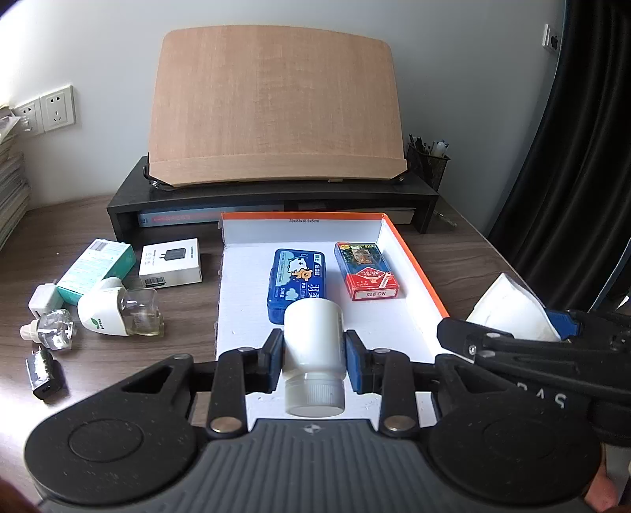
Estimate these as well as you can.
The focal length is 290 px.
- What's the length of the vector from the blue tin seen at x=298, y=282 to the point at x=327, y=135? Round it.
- about 24 cm
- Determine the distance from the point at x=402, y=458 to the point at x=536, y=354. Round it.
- about 7 cm
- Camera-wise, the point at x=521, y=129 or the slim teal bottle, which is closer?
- no slim teal bottle in view
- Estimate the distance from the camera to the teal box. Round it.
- about 29 cm
